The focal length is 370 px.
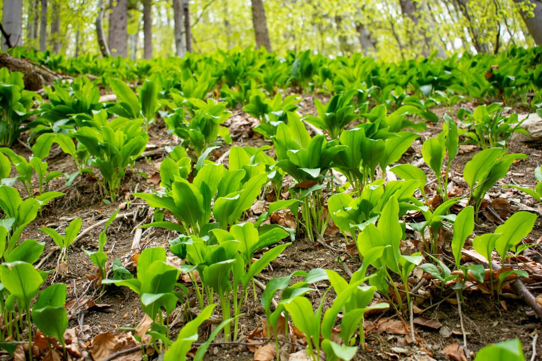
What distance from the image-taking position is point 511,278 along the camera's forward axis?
156 centimetres

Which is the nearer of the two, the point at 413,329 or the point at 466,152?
the point at 413,329

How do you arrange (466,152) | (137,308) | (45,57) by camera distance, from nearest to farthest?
(137,308) < (466,152) < (45,57)

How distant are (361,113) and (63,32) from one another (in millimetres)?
24096

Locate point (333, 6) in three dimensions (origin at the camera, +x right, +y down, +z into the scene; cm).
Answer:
(246, -691, 1470)

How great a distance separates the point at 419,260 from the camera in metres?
1.32

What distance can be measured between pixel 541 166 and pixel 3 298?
254 cm

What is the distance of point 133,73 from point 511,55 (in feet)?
21.8

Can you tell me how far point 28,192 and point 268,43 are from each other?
812 centimetres

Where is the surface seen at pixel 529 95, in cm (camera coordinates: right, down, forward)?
(332, -109, 477)

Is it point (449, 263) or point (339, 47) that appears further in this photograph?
point (339, 47)

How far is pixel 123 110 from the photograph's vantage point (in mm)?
3592

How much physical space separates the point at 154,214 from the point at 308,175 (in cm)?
89

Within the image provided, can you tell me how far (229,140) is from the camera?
3244 mm

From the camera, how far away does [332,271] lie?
132 cm

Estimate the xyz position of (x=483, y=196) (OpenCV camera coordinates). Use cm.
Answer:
(120, 9, 210)

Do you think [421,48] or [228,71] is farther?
[421,48]

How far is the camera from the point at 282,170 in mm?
2277

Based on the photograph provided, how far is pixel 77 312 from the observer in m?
1.74

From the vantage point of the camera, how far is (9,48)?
7.87 metres

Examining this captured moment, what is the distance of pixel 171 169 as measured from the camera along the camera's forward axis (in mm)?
2145

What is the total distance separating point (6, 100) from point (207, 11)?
2474cm

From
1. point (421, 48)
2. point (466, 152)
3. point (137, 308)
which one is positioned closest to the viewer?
point (137, 308)
